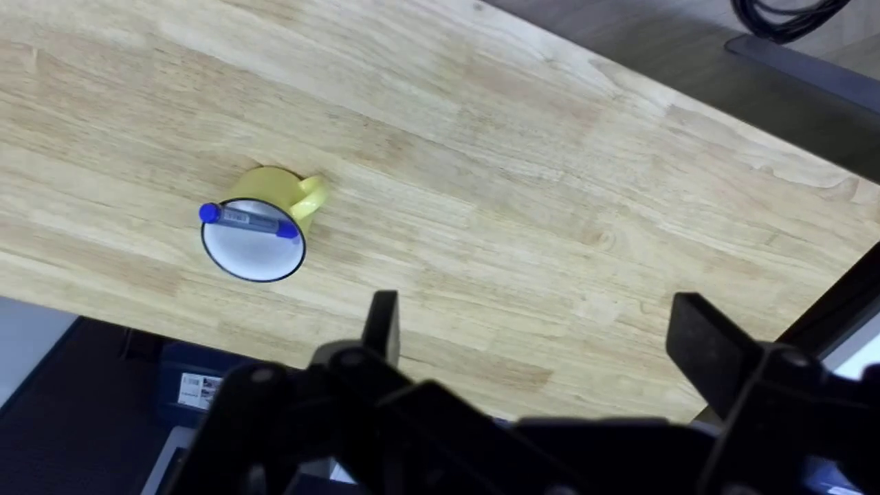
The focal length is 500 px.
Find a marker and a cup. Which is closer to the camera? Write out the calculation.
Marker: at (215, 214), depth ≈ 43.6 cm
Cup: at (258, 256), depth ≈ 49.2 cm
Comparison: 43.6 < 49.2
Closer: marker
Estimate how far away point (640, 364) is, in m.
0.719
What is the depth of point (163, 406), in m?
1.047
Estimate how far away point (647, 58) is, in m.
1.274
